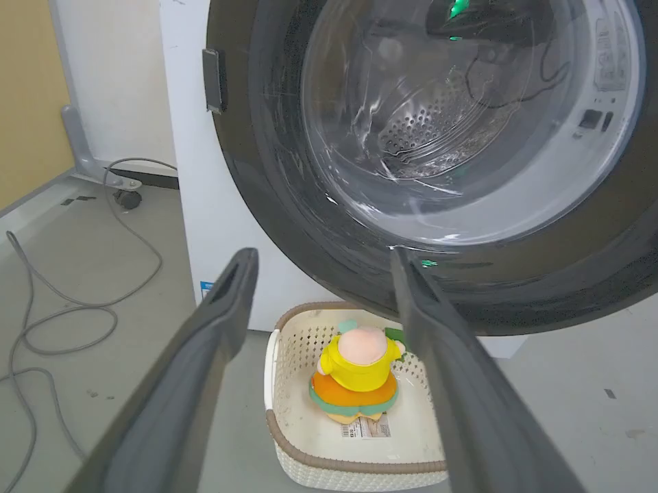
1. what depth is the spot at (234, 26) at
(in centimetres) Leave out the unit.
30.2
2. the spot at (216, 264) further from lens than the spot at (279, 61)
yes
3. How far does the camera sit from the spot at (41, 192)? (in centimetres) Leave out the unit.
85.7
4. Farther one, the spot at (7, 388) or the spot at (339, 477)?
spot at (7, 388)
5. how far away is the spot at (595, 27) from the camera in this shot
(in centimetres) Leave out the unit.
33.0
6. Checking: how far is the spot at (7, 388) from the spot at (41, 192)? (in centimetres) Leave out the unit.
55.6
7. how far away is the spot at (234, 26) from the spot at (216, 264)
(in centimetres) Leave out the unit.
34.2
